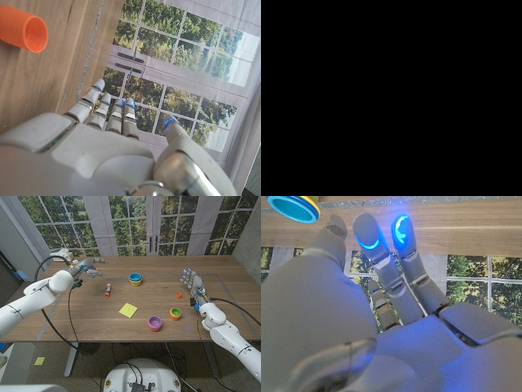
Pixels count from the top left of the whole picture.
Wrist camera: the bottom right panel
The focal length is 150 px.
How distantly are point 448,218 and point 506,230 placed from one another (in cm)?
13.1

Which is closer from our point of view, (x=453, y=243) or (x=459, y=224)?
(x=459, y=224)

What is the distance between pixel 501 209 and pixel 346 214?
0.322 meters

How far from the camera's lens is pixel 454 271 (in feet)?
1.587

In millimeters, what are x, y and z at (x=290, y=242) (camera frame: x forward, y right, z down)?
(613, -432, -203)

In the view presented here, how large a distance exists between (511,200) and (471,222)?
74mm

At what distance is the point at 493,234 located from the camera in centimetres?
34.0

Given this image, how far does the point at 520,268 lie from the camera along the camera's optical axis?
436 mm

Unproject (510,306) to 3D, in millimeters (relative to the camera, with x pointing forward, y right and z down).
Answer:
(429, 346, 34)

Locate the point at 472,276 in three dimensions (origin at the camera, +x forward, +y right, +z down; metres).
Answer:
(0.466, 0.259, -0.052)

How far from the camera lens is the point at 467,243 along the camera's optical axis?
1.319 ft

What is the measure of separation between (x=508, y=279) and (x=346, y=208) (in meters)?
0.487

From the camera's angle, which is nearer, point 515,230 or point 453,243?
point 515,230

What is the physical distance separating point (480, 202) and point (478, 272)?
0.256m

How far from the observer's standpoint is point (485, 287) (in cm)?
45.3

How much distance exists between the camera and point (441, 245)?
0.436m

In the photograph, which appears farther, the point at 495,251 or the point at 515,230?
the point at 495,251

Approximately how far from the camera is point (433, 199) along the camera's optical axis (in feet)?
0.861

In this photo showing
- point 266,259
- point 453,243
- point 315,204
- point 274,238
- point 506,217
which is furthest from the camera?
point 266,259

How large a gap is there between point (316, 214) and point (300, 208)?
0.027m

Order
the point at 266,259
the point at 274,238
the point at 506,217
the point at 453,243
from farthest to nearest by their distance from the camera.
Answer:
the point at 266,259
the point at 274,238
the point at 453,243
the point at 506,217

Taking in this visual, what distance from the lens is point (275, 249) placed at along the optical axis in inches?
29.20

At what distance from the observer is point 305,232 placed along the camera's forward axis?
0.492 meters
